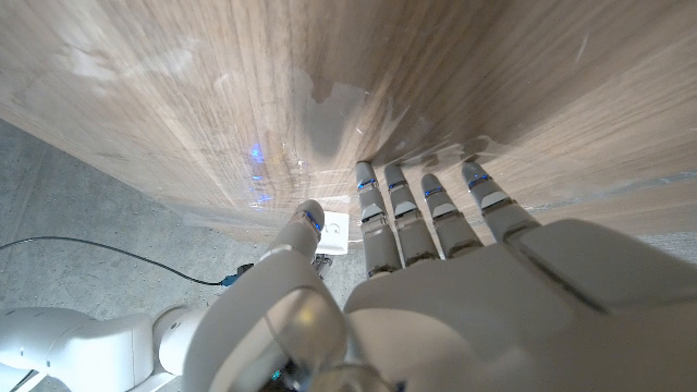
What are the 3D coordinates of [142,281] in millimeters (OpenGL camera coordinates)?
(-719, -259, -867)

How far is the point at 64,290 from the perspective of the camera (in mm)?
812

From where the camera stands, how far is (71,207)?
87.4 cm

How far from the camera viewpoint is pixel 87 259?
845mm

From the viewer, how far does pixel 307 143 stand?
16.3cm

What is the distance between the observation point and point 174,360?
0.929ft

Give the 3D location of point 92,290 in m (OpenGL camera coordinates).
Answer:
(-0.858, -0.275, -0.828)

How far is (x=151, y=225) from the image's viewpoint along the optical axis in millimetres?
930

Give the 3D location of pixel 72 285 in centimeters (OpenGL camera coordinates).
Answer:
(-91.4, -25.9, -81.9)

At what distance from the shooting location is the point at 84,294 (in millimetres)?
822

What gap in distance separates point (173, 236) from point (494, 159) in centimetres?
109.8

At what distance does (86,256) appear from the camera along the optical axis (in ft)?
2.775

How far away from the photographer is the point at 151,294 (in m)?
0.865
